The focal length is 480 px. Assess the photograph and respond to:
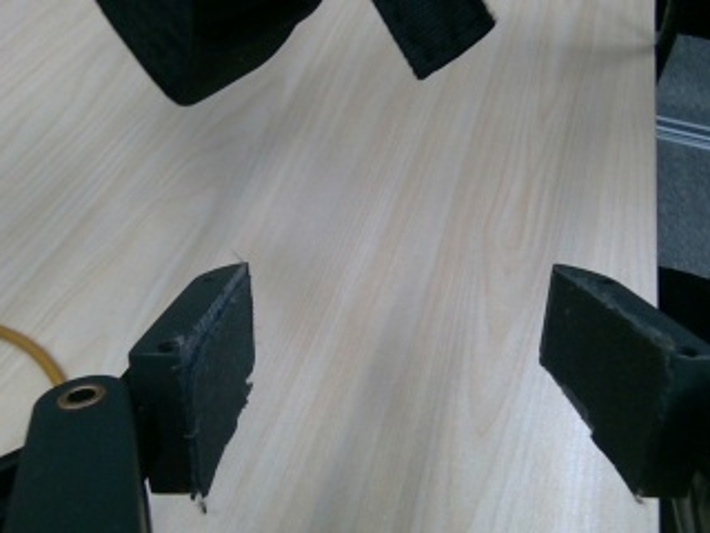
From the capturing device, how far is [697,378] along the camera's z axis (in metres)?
0.07

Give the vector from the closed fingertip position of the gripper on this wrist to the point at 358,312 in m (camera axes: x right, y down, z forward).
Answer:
(-0.009, 0.014, 0.111)

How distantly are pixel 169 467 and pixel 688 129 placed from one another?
1605 millimetres

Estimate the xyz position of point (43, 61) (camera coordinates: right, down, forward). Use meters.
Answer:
(-0.218, -0.143, 0.335)

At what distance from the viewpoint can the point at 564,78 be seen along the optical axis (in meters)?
0.32

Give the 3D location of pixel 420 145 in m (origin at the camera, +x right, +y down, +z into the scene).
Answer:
(0.039, -0.072, 0.285)

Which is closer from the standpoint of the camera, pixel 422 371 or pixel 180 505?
pixel 180 505

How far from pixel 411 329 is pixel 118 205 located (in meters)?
0.17

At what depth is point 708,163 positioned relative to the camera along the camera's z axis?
1235 mm

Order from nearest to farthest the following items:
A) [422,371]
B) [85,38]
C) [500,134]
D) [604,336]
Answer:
[604,336] < [422,371] < [500,134] < [85,38]

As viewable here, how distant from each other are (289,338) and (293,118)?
0.15m

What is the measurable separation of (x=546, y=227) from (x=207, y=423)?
0.718 ft

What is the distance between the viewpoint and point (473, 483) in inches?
7.20

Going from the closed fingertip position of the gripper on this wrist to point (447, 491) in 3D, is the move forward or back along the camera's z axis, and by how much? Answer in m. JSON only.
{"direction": "forward", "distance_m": 0.068}

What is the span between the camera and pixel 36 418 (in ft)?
0.21

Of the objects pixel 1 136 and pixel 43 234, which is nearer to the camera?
pixel 43 234

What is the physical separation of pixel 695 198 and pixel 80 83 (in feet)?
4.36

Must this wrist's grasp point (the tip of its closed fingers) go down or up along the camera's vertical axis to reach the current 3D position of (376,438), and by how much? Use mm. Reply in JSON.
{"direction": "down", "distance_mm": 61}

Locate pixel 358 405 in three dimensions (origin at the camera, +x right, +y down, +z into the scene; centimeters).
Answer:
(0.1, 5.8, 20.0)

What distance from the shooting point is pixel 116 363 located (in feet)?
0.69

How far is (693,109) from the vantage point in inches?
53.25

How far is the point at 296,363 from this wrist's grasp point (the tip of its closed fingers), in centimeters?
10.9

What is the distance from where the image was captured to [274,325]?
221 mm

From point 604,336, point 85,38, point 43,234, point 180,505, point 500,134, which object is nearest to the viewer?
point 604,336

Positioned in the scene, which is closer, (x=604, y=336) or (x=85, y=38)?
(x=604, y=336)

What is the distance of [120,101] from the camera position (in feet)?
1.02

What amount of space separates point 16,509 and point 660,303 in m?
0.48
